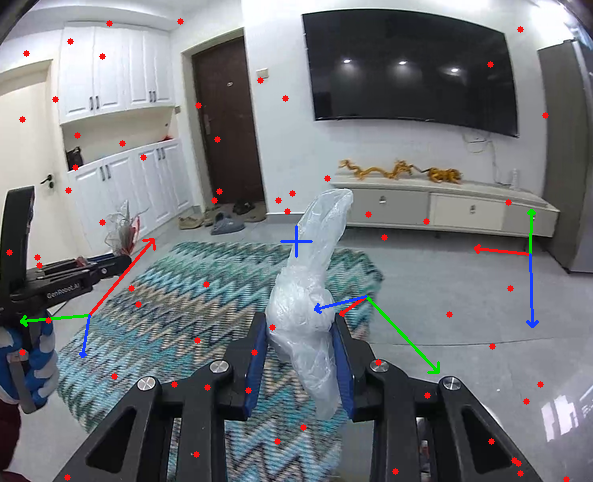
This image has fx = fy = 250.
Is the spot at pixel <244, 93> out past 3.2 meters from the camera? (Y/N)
N
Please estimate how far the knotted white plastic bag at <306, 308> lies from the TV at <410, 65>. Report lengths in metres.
Somewhere around 1.82 meters.
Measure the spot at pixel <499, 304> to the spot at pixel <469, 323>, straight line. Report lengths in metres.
I get 0.27 meters.
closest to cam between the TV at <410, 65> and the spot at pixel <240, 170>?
I'd say the TV at <410, 65>.
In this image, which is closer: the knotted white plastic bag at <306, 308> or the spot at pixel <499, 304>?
Going with the knotted white plastic bag at <306, 308>.
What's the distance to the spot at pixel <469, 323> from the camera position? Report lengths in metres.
Maybe 0.85 meters.
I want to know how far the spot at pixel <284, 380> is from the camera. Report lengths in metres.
0.29 meters.
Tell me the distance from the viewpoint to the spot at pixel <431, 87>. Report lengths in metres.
Estimated at 1.23 meters.
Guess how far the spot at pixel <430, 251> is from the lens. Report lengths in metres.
1.43 meters.
